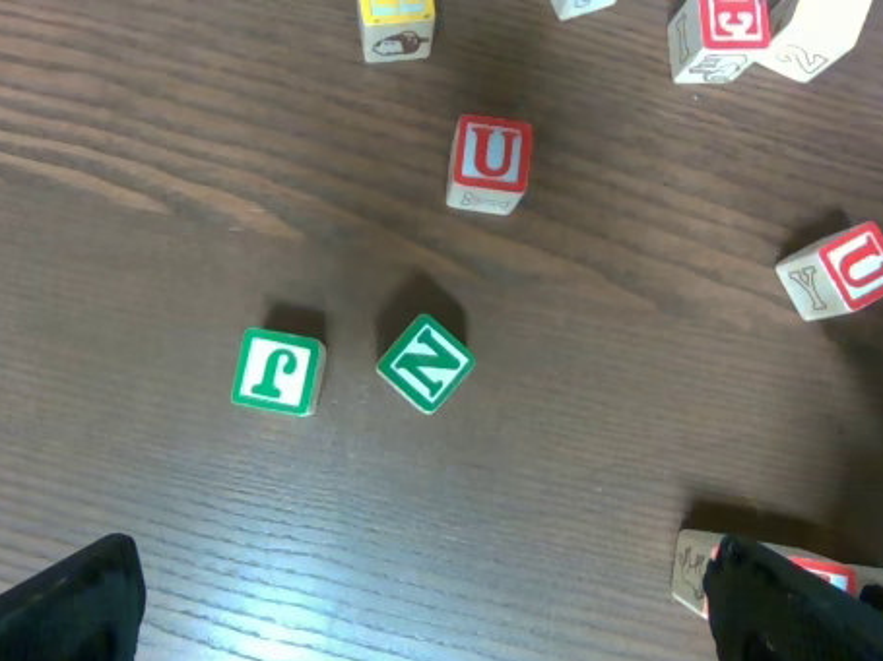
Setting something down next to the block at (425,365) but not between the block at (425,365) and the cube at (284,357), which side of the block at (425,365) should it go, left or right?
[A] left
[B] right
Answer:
B
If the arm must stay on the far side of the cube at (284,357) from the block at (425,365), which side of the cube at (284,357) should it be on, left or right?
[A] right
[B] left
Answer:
B
